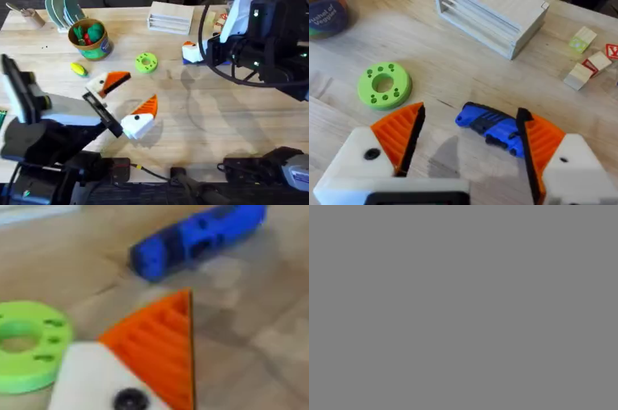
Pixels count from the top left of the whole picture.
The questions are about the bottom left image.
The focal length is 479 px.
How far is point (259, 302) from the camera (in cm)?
49.8
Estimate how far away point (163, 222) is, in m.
0.58
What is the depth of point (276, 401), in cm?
40.3
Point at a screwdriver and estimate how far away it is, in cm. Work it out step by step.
Location: (199, 235)
Opposite edges: (189, 216), (209, 256)
Size in pixels = sqrt((209 - 189)^2 + (256 - 216)^2) = 45 px
Real size ≈ 5.0 cm
Depth = focal length * real size / size in pixels = 479 * 5.0 / 45 = 53.2 cm
